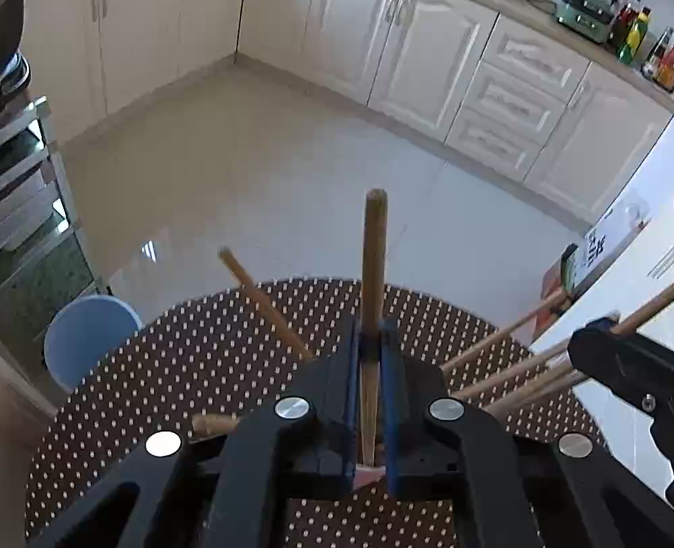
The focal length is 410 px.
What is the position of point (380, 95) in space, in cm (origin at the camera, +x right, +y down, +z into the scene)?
(18.6, -78.4, 170.8)

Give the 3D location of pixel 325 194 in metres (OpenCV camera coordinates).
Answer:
(-0.041, -0.283, 1.472)

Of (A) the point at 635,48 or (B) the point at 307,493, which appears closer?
(B) the point at 307,493

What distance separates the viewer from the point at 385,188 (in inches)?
61.23

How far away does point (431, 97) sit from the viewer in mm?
1594

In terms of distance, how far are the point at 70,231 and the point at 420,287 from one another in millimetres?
1019

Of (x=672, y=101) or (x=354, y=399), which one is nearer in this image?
(x=354, y=399)

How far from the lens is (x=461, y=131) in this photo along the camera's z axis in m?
1.631

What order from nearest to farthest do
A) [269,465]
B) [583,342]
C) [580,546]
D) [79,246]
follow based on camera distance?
[580,546]
[269,465]
[583,342]
[79,246]

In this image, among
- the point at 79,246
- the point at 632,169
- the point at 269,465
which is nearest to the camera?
the point at 269,465

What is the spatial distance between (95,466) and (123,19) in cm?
151.0

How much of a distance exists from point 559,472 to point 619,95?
1.636 metres

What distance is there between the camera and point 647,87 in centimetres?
108.3

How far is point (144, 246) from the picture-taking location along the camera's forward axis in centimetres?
118.5

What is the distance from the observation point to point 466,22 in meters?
1.295

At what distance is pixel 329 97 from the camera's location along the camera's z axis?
182.4cm

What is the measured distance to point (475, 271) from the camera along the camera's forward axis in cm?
139.3

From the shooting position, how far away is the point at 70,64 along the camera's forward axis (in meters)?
1.081

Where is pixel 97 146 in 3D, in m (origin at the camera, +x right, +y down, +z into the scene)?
(-0.951, -0.465, 1.376)

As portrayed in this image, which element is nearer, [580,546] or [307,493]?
[580,546]

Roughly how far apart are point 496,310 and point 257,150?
1057 mm

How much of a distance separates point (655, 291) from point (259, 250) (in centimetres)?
106.8

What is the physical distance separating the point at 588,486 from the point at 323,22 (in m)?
1.900
